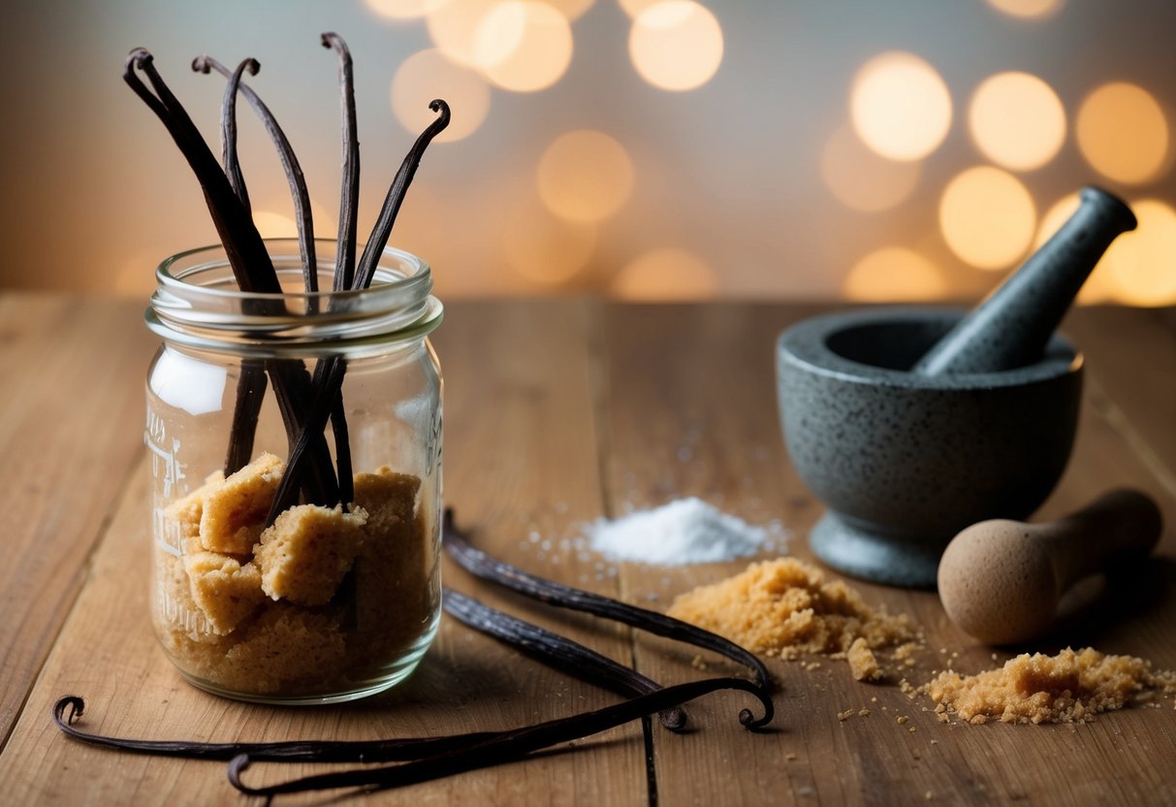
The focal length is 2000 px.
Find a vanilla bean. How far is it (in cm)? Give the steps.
Pixel: (496, 744)
Edge pixels: (233, 786), (755, 687)
Apparent size = sqrt((755 - 233)^2 + (786 - 687)^2) = 531 px
Physical size: about 15.2 cm
Distance from the camera = focal length * physical size / apparent size = 2000 * 15.2 / 531 = 57.3 cm
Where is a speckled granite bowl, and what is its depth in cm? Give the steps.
Pixel: (915, 437)
Edge pixels: (783, 426), (1068, 452)
Apparent size = sqrt((1068 - 783)^2 + (452 - 426)^2) = 286 px
Physical size: about 9.9 cm
Distance from the camera = focal length * physical size / apparent size = 2000 * 9.9 / 286 = 69.2 cm
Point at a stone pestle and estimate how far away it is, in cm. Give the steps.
Pixel: (1032, 297)
Edge pixels: (921, 374), (1124, 203)
Apparent size = sqrt((1124 - 921)^2 + (374 - 203)^2) = 265 px
Physical size: about 9.4 cm
Distance from the camera = focal length * physical size / apparent size = 2000 * 9.4 / 265 = 70.9 cm
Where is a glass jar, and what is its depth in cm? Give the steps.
Pixel: (332, 504)
Edge pixels: (290, 241), (300, 702)
Apparent size = sqrt((300 - 290)^2 + (702 - 241)^2) = 461 px
Physical size: about 13.8 cm
Distance from the camera = focal length * physical size / apparent size = 2000 * 13.8 / 461 = 59.9 cm
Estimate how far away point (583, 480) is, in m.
0.79
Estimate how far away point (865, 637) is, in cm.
65.4
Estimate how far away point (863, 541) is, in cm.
71.6
